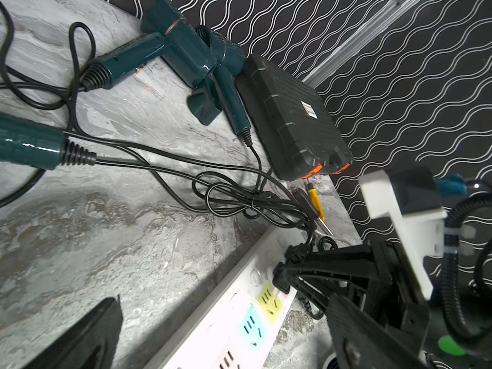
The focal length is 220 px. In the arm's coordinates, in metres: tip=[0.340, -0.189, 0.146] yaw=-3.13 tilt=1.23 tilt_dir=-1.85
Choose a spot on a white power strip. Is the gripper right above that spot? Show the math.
White power strip: at (212, 358)
Where the gripper would land: (119, 336)
Offset right in the image ≈ 0.071 m
Offset up in the image ≈ -0.013 m
Image right, in the arm's axes = (cos(yaw), sin(yaw)) = (cos(-3.13), sin(-3.13)) = (-1.000, -0.012)
Image up, in the arm's axes = (-sin(yaw), cos(yaw)) = (0.012, -1.000)
Move = offset right * image right + offset up * image up = 0.071 * (-1.000, -0.012) + (-0.013) * (0.012, -1.000) = (-0.071, 0.012) m
Goal = tip + move = (0.340, -0.189) + (-0.071, 0.012) = (0.269, -0.177) m
Length of the move = sqrt((-0.071)^2 + 0.012^2) = 0.072 m
Lined up (within 0.02 m)? 0.072 >= 0.02, so no
